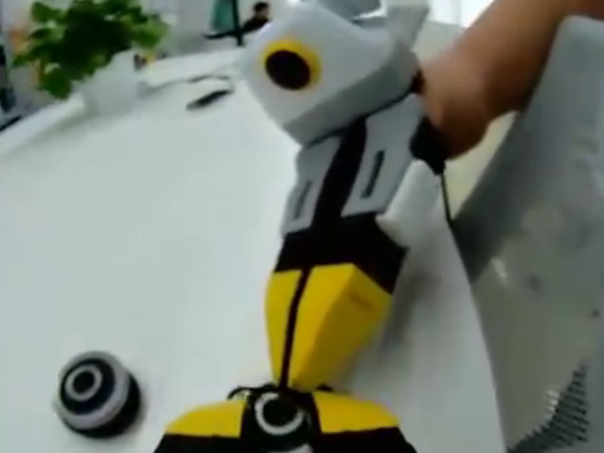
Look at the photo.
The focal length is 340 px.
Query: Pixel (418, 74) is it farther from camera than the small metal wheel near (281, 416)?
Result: yes
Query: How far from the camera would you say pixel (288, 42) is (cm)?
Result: In camera coordinates, pixel (288, 42) has a depth of 14.0 cm.
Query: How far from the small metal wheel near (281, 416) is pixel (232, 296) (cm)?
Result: The vector from pixel (232, 296) to the small metal wheel near (281, 416) has a length of 8.9 cm.
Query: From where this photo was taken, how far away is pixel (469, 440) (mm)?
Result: Pixel (469, 440) lies at roughly 114 mm from the camera.
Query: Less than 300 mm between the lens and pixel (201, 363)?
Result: yes
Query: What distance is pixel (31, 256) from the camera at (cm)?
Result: Along the camera's viewing axis, pixel (31, 256) is 22.9 cm out.
